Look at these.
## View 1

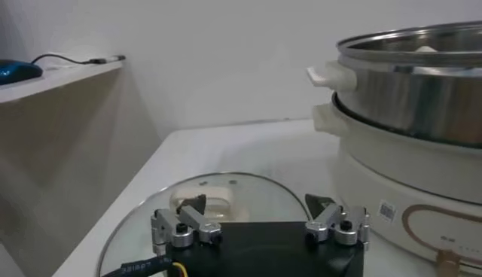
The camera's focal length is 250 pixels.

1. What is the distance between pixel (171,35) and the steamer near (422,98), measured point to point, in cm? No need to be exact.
about 56 cm
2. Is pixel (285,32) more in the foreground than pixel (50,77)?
nope
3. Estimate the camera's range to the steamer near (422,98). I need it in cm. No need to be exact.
about 20 cm
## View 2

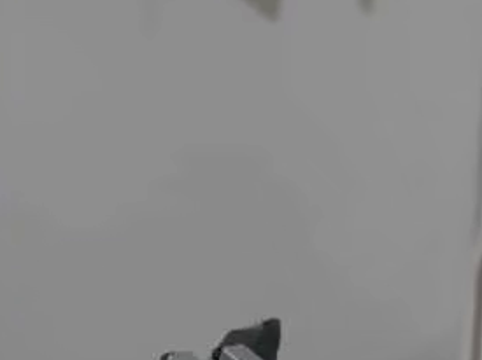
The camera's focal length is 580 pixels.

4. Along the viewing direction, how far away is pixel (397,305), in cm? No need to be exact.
about 64 cm
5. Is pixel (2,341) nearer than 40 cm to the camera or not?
nope
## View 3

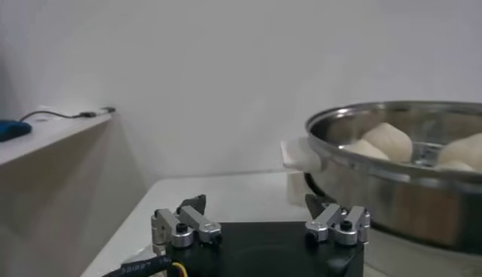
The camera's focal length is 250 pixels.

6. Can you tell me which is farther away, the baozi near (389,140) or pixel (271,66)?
pixel (271,66)
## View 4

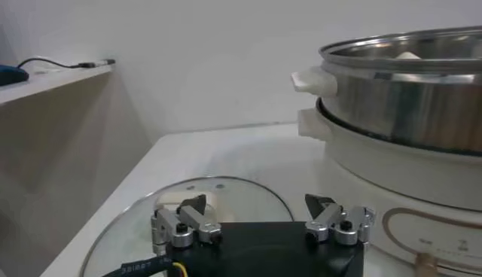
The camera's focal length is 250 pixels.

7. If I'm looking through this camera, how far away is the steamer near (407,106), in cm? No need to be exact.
about 20 cm
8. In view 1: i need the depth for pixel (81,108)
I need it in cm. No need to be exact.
about 70 cm
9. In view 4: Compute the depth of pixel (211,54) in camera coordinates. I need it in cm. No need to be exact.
about 62 cm
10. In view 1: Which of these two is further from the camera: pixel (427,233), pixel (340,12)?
pixel (340,12)
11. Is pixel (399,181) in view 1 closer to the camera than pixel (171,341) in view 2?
yep
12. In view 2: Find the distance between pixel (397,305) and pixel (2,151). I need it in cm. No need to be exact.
about 49 cm
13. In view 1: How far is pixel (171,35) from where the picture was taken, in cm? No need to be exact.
about 60 cm
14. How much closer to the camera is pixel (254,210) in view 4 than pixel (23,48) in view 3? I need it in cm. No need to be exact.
25 cm
